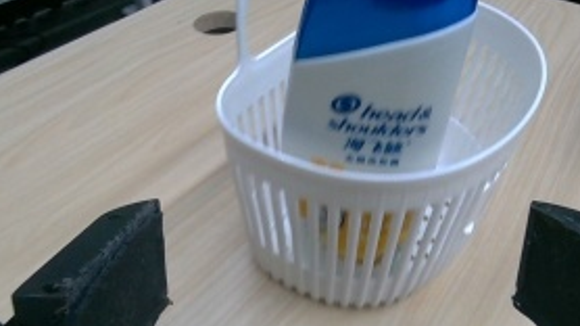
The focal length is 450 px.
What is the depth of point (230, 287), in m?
0.239
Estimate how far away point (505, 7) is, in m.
0.455
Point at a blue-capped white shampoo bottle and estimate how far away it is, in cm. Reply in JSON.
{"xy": [389, 59], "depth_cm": 13.2}
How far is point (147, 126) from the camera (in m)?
0.331
